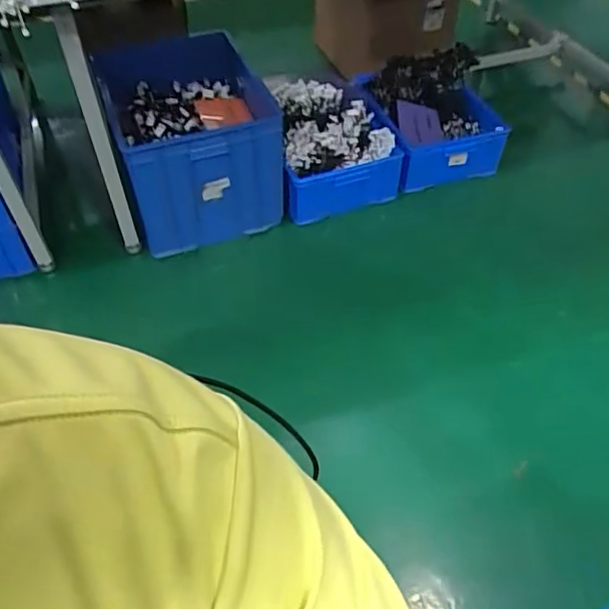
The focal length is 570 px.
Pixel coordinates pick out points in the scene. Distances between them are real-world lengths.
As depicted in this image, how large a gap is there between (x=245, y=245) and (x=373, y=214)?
0.444 metres

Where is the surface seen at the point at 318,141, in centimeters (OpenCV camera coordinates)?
(4.3, -51.6, 181.6)

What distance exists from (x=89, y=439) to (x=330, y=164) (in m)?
1.701

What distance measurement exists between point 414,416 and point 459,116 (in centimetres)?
106.1

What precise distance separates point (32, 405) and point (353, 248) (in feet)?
5.265

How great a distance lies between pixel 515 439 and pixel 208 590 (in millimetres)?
1410

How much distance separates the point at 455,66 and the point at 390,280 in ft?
2.884

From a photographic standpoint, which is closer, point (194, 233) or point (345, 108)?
point (194, 233)

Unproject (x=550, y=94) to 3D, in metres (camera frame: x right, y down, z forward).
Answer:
(1.087, -0.928, 2.533)

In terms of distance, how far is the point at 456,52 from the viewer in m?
1.979

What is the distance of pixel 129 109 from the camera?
6.313 ft

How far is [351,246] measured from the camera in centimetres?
176.3

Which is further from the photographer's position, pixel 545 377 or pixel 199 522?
pixel 545 377

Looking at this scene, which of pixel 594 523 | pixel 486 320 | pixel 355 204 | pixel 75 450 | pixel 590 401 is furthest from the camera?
pixel 355 204

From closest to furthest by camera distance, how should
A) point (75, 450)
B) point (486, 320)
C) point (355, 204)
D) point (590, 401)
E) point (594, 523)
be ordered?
1. point (75, 450)
2. point (594, 523)
3. point (590, 401)
4. point (486, 320)
5. point (355, 204)

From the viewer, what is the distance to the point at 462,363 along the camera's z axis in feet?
5.164

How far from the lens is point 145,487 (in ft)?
0.640

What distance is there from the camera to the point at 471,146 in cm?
185.5

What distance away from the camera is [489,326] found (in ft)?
5.148

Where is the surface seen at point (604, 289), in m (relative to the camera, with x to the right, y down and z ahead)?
(0.895, -0.043, 1.708)

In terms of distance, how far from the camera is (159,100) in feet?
6.212

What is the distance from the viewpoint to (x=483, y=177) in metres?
1.963

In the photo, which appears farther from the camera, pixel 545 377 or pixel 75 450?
pixel 545 377
